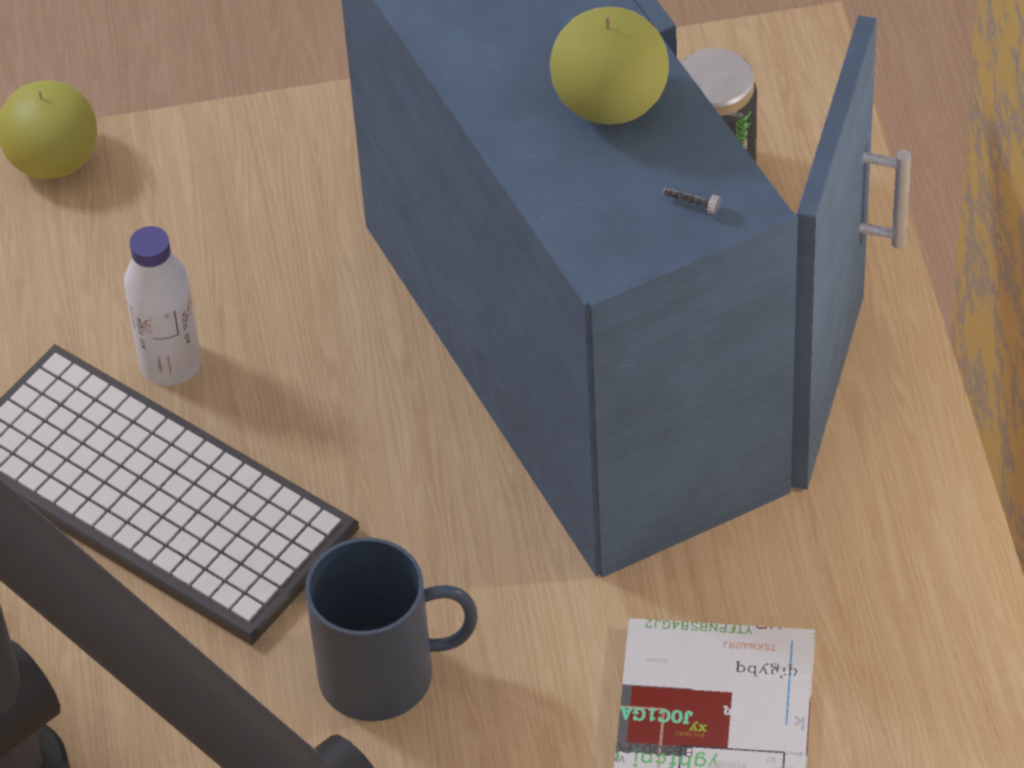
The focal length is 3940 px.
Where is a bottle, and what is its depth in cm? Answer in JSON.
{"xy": [161, 310], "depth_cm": 299.2}
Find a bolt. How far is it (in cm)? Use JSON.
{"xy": [696, 200], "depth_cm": 272.4}
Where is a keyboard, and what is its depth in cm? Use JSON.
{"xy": [162, 495], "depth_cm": 297.9}
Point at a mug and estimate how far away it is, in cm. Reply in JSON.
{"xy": [376, 627], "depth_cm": 291.2}
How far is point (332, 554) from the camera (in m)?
2.83
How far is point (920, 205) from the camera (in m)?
3.96
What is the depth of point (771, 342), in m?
2.82
